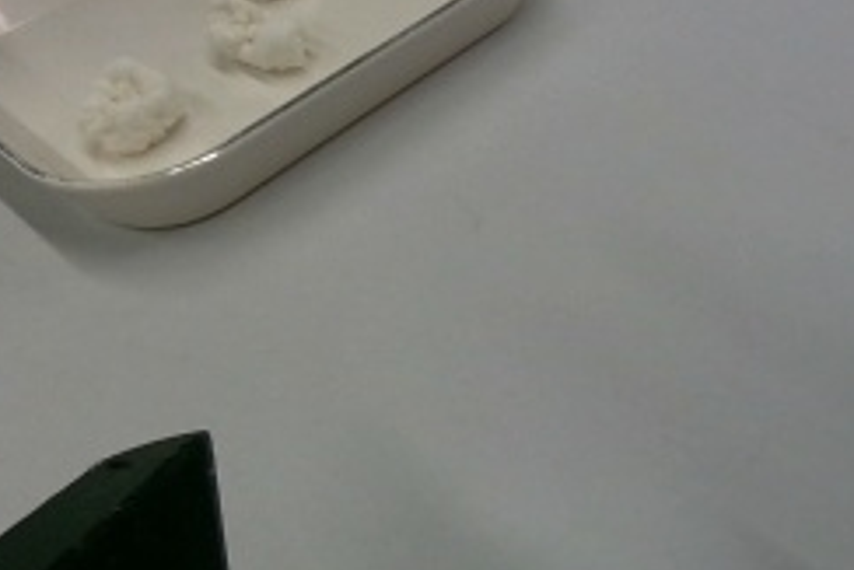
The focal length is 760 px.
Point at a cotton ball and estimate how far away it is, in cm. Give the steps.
Location: (131, 113)
Edges: (110, 157), (152, 72)
Apparent span = √((152 - 110)² + (157 - 72)²) = 95 px
Physical span ≈ 2.2 cm
Depth = focal length · physical span / apparent span = 760 · 2.2 / 95 = 17.6 cm
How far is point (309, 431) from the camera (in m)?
0.139
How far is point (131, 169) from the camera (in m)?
0.177
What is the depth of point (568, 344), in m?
0.148
